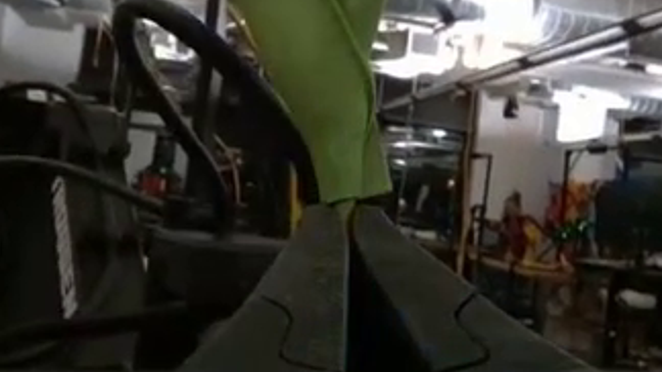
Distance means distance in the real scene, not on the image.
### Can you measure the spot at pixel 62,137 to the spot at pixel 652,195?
roughly 4.70 m

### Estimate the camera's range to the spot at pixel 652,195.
roughly 4.50 m

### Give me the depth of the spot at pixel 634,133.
roughly 5.54 m

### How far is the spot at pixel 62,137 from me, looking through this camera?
roughly 0.37 m

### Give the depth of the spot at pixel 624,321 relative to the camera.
roughly 4.57 m

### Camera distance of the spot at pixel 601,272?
roughly 4.52 m

